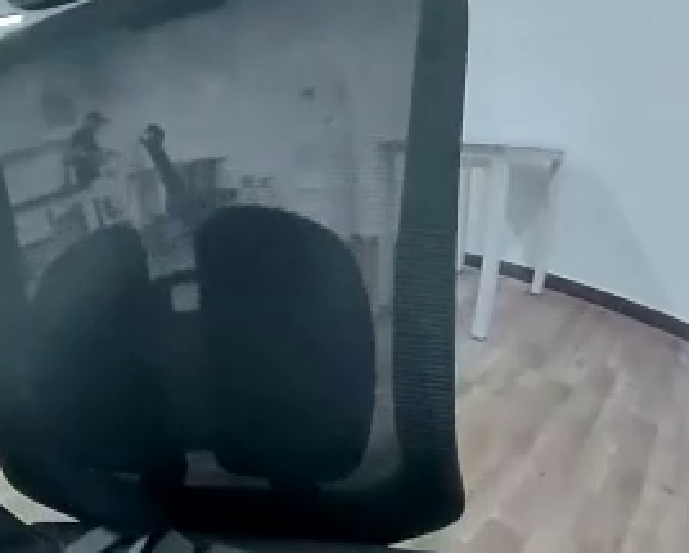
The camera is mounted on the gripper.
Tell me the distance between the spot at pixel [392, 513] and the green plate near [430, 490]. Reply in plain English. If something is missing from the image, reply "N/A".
N/A
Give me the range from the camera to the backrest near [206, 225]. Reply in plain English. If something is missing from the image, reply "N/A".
The backrest near [206, 225] has a depth from the camera of 30.2 cm.
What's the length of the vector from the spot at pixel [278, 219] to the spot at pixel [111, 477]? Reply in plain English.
The actual distance between the spot at pixel [278, 219] and the spot at pixel [111, 477] is close to 28.9 cm.
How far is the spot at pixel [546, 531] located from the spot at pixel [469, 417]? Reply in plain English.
The actual distance between the spot at pixel [546, 531] and the spot at pixel [469, 417] is close to 43.6 cm.
